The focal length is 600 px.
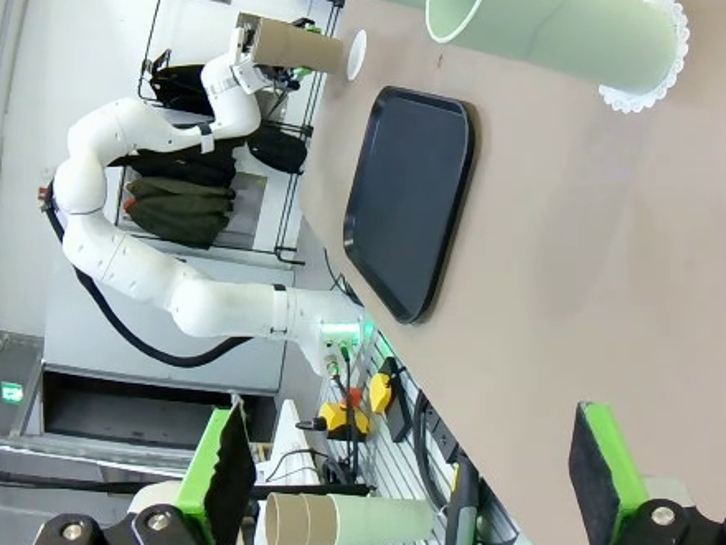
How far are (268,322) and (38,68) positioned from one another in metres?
3.874

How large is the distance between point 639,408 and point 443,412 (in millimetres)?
272

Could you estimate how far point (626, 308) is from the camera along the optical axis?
385 millimetres

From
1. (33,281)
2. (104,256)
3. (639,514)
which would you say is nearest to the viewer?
(639,514)

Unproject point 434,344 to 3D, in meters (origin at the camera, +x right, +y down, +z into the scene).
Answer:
(0.077, 0.078, 0.642)

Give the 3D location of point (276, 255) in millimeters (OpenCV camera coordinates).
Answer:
(-703, -138, 4828)

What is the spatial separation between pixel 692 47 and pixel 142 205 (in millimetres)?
4314

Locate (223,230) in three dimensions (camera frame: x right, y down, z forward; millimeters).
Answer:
(-1109, -329, 4670)

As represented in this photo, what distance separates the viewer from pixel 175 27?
160.93 inches

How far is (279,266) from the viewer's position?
190.56 inches

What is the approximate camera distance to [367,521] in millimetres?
839

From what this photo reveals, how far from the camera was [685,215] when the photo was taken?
13.49 inches

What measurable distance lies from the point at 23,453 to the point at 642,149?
4.101 m

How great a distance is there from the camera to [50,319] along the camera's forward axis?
437.3cm

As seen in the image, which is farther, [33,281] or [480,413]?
[33,281]

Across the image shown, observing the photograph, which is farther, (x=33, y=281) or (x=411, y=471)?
(x=33, y=281)

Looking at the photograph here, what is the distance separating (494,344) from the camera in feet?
1.764

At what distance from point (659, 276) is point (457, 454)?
1.748ft

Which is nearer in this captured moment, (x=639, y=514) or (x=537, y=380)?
(x=639, y=514)

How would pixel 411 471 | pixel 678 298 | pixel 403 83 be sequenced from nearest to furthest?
pixel 678 298 < pixel 403 83 < pixel 411 471

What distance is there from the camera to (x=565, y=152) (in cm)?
46.8

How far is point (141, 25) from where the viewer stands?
4.014 meters

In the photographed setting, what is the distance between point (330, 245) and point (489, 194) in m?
0.508
